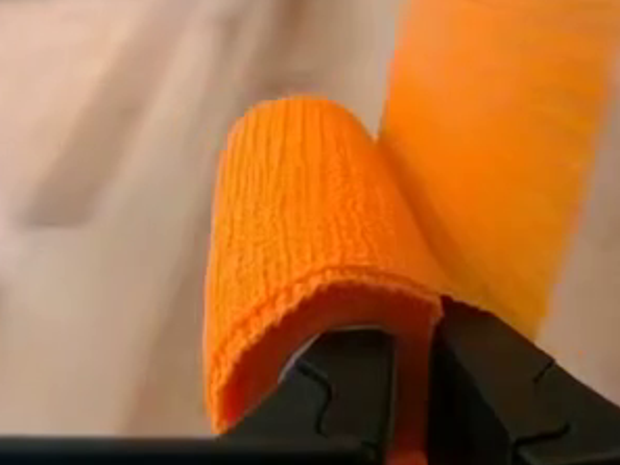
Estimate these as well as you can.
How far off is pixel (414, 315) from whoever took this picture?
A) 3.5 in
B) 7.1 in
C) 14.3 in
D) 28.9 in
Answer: A) 3.5 in
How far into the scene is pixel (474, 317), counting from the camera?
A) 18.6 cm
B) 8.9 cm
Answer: B) 8.9 cm
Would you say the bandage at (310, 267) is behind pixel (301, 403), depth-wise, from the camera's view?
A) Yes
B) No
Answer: A) Yes
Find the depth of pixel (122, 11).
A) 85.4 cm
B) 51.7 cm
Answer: B) 51.7 cm
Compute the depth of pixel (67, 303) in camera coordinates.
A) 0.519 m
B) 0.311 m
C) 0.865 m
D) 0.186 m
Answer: B) 0.311 m
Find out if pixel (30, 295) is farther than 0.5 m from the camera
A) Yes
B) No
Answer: B) No
